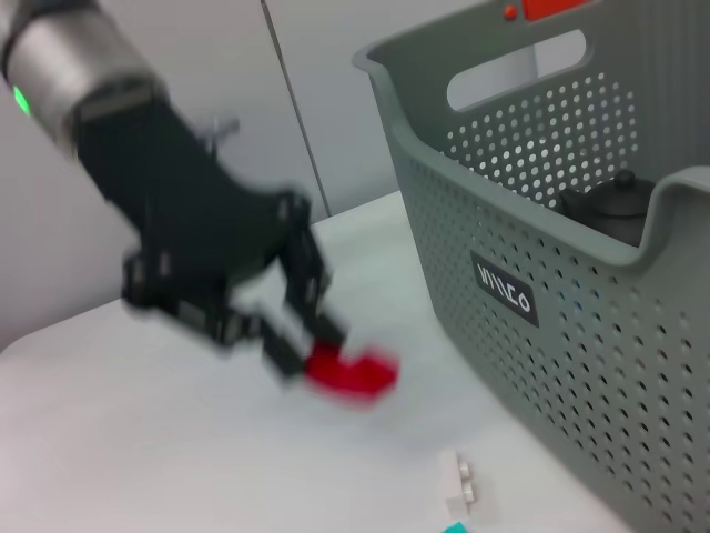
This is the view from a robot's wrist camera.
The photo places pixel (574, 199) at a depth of 19.4 inches.
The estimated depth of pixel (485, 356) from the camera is 15.2 inches.
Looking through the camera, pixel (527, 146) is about 19.5 inches away.
